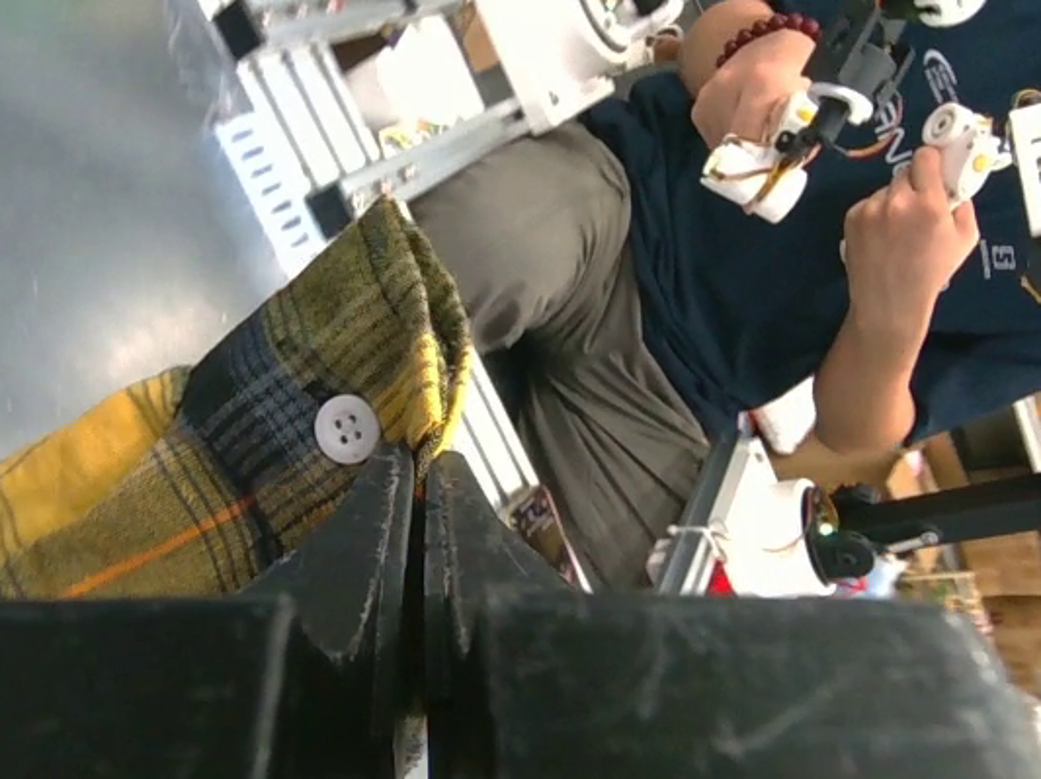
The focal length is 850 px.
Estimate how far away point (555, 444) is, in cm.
88.8
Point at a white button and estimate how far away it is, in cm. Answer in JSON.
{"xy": [344, 428], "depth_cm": 14.7}
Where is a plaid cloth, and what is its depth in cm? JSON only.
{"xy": [176, 491], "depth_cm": 15.6}
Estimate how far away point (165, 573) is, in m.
0.15
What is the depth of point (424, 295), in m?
0.15
